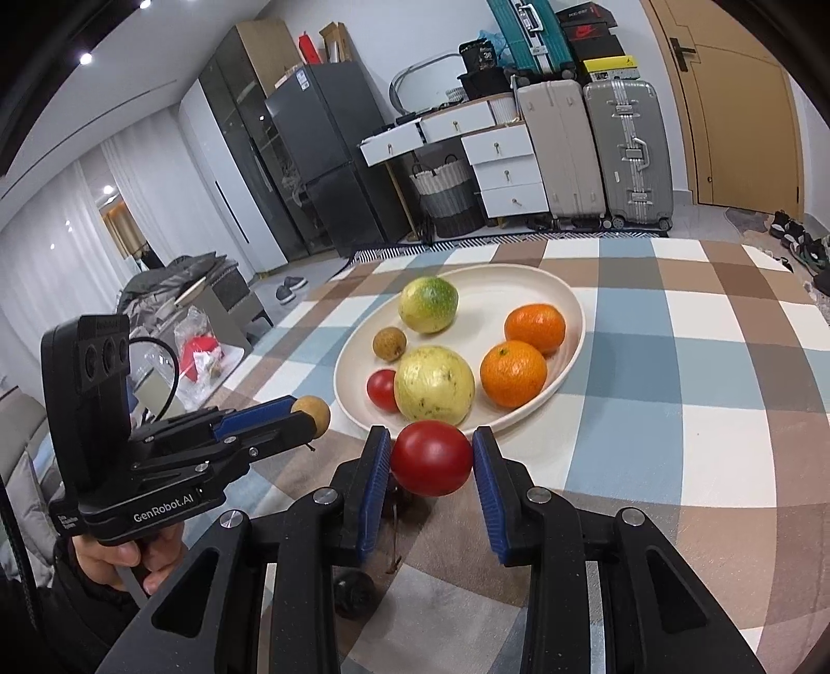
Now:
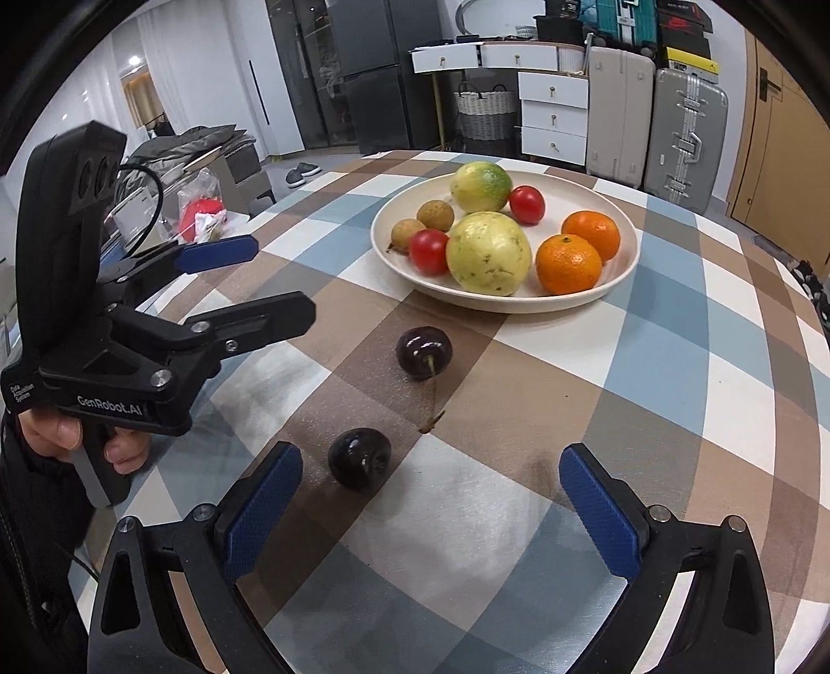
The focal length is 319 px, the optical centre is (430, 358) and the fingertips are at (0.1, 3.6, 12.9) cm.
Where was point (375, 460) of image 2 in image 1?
[355, 597]
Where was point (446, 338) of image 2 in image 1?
[399, 484]
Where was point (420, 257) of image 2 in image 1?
[378, 400]
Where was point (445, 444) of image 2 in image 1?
[421, 572]
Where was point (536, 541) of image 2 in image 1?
[509, 640]
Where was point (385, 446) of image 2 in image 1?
[368, 583]
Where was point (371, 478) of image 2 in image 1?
[357, 610]
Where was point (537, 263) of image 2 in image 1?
[482, 381]
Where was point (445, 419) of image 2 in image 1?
[415, 552]
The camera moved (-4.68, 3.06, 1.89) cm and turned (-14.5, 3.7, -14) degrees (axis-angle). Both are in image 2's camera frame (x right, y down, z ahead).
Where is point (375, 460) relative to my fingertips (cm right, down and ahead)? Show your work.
Match in image 1: (355, 597)
Lens distortion: too large to triangulate
Depth by eye ≈ 13.2 cm
Right of the camera ≈ -2.4 cm
Down from the camera ≈ 4.4 cm
From the fingertips = (right, down, depth) - fingertips = (-2.4, 4.4, 13.2) - (0.1, 3.6, 12.9) = (-2.5, 0.8, 0.3) cm
Is that point where the fingertips would close? maybe
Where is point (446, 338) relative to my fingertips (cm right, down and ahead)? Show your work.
Match in image 1: (399, 484)
Lens distortion: small
With the camera's turn undone = (399, 484) rotated by (14.5, -3.7, 14) degrees = (362, 386)
Disparity in x = 362 - 446 = -84 px
Pixels from centre = 362 - 430 = -68 px
Depth = (focal length * move right - pixels from centre * move ahead) / disparity = (319 * (-4.68) - (-68) * 1.89) / (-84) = (-1492.92 - (-128.52)) / (-84) = -1364.4 / (-84) = 16.2 cm
Right of the camera = (x - centre x) * depth / focal length = (446 - 430) * 16.2 / 319 = 0.8 cm
Down from the camera = (y - centre y) * depth / focal length = (338 - 358) * 16.2 / 319 = -1.0 cm
From the fingertips = (right, down, depth) - fingertips = (0.8, -1.0, 16.2) - (0.1, 3.6, 12.9) = (0.7, -4.6, 3.3) cm
Is that point where the fingertips would close? no
